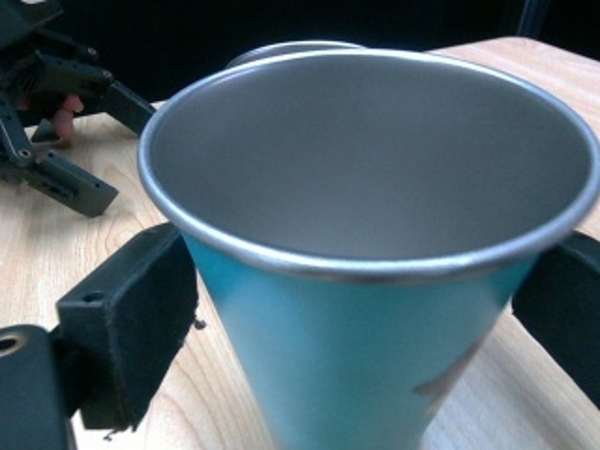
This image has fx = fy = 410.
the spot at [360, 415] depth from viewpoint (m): 0.077
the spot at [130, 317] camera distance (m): 0.067
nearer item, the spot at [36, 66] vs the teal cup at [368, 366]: teal cup at [368, 366]
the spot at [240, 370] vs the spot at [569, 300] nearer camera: spot at [569, 300]
